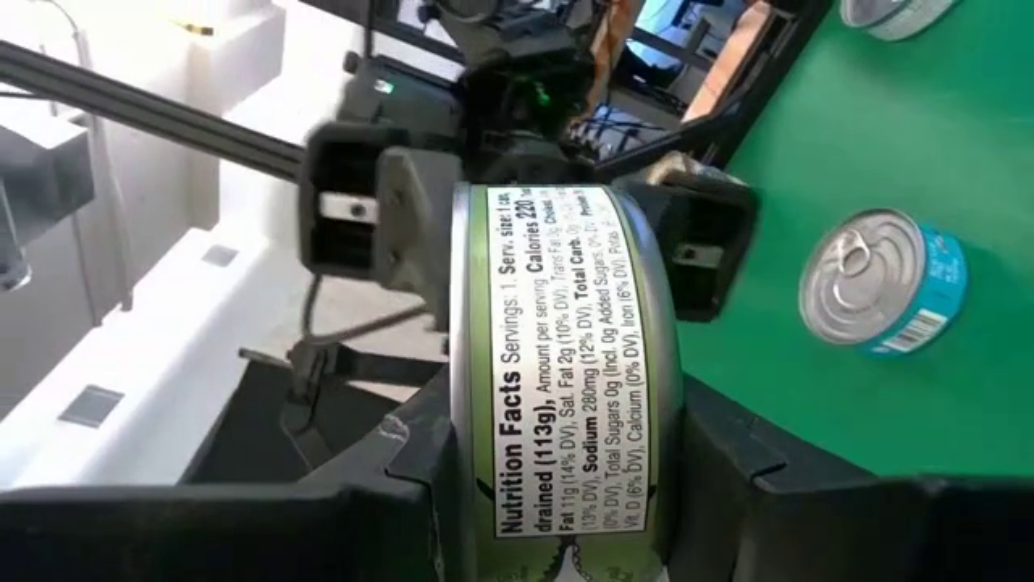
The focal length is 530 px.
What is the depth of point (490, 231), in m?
0.09
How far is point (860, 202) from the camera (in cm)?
36.9
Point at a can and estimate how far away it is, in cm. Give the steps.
Location: (884, 277)
Endpoints: (862, 349), (906, 216)
Apparent span = √((906 - 862)² + (349 - 216)²) = 140 px
Real span ≈ 7.7 cm
Depth = focal length · real span / apparent span = 530 · 7.7 / 140 = 29.1 cm
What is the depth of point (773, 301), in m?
0.43
